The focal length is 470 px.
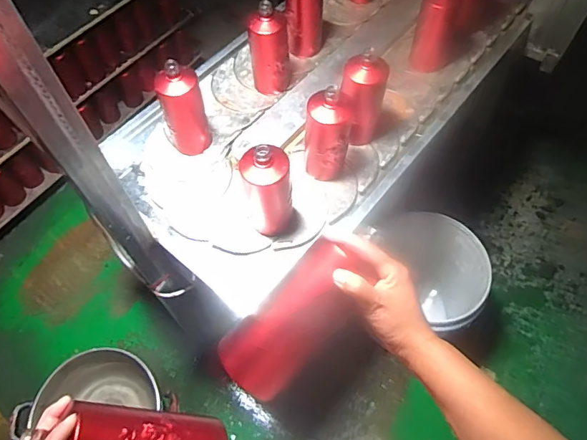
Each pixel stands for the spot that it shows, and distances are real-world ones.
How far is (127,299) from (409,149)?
980 millimetres

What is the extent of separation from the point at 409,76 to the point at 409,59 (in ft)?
0.15

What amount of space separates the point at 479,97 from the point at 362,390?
2.969 feet

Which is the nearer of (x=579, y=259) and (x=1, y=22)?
(x=1, y=22)

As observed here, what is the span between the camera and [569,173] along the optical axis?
1.70 m

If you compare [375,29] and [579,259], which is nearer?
[375,29]

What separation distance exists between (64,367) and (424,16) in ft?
4.02

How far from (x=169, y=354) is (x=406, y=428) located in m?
0.70

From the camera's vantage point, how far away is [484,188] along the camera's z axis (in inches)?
74.60

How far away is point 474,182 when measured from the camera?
1.90m

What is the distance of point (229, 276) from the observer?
854mm

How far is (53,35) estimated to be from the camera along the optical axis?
55.03 inches

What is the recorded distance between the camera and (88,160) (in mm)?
619

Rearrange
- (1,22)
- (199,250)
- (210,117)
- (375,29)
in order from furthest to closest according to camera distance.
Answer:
(375,29), (210,117), (199,250), (1,22)

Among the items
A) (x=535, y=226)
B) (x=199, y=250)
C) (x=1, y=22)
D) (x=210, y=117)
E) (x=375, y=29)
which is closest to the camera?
(x=1, y=22)

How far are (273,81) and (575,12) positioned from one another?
2.285 feet

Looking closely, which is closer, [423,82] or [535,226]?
[423,82]

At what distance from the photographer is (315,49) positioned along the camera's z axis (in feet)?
3.68

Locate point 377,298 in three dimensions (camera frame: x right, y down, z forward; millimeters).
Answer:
(80, 74, 464)

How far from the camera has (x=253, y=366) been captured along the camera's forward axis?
1.634 feet

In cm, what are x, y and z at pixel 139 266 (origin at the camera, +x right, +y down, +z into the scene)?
(-29.5, 8.7, 89.5)

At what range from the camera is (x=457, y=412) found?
436 mm

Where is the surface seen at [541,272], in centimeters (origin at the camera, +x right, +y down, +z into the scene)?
(78.7, 16.3, 156.7)
